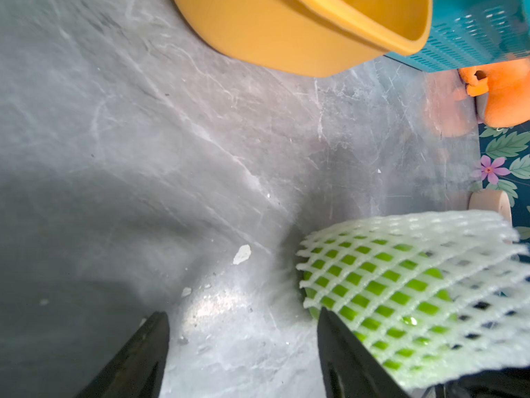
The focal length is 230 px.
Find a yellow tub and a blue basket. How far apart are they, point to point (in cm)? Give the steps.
Yellow tub: at (311, 28), depth ≈ 10.7 cm
Blue basket: at (491, 18), depth ≈ 16.8 cm
Gap across the image ≈ 15.4 cm
Depth gap = 16.8 − 10.7 = 6.1 cm
Straight-line distance = √(gap across the image² + depth gap²) = √(15.4² + 6.1²) = 16.6 cm
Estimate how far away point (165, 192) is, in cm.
11.1
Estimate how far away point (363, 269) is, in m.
0.125
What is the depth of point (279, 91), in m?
0.158
